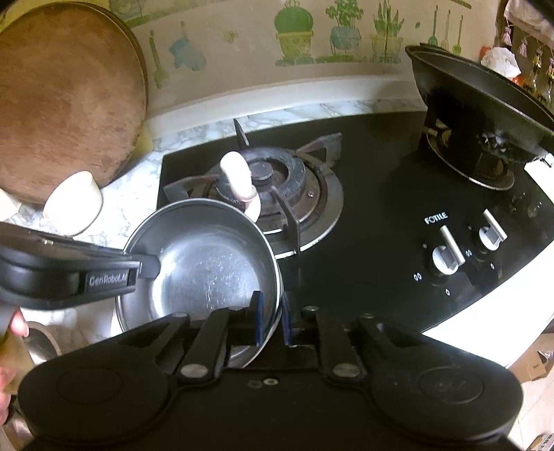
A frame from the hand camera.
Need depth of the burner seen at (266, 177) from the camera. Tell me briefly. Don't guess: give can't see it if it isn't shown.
Estimated at 307 millimetres.

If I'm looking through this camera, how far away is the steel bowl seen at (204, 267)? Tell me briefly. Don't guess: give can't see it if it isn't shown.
About 192 millimetres.

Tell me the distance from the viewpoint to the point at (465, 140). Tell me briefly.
Roughly 304 millimetres from the viewpoint.

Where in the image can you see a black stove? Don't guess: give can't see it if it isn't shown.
(381, 194)

